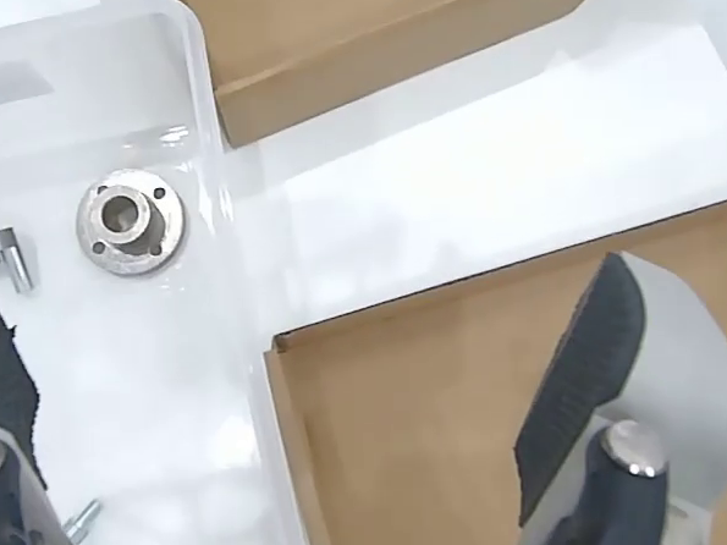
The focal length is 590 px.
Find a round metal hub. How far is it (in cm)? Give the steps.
Position in the image: (131, 216)
Edge pixels: (130, 170), (130, 274)
Size in pixels = 274 − 170 = 104 px
Real size ≈ 5.4 cm
Distance from the camera = focal length × real size / size in pixels = 590 × 5.4 / 104 = 30.6 cm
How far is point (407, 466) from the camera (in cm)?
29.2
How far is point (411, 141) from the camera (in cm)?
31.8
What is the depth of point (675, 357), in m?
0.082
